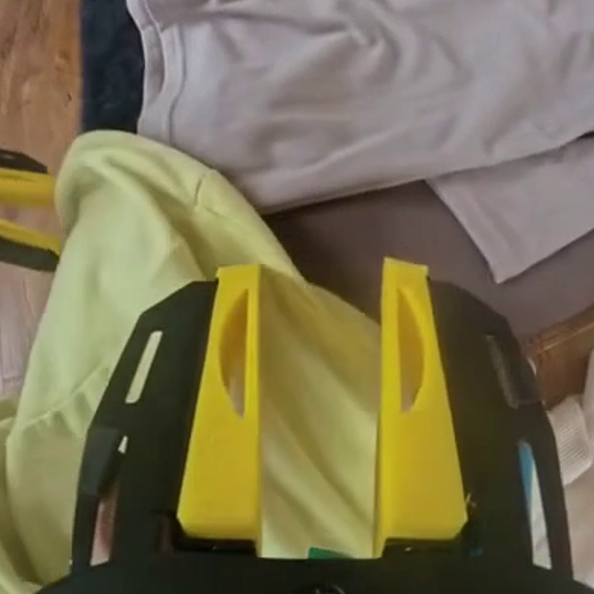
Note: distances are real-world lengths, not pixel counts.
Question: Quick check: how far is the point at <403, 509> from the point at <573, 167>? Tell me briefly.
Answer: I'd say 0.303 metres.

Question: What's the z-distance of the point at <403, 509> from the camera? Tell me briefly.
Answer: Its depth is about 0.062 metres.

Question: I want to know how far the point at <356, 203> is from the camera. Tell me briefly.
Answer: Somewhere near 0.253 metres.

